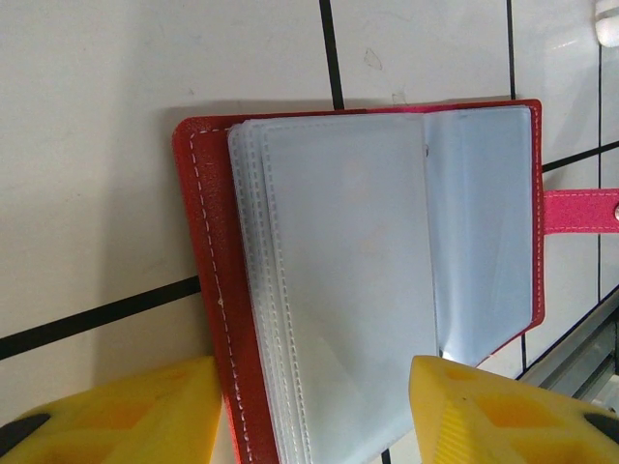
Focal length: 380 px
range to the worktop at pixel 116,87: 7.7 centimetres
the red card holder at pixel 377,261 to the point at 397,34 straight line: 7.4 centimetres
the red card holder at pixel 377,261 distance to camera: 11.0 centimetres
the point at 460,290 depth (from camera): 14.0 centimetres
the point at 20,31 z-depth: 6.8 centimetres
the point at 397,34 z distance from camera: 12.2 centimetres
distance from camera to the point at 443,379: 7.6 centimetres
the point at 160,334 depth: 8.6 centimetres
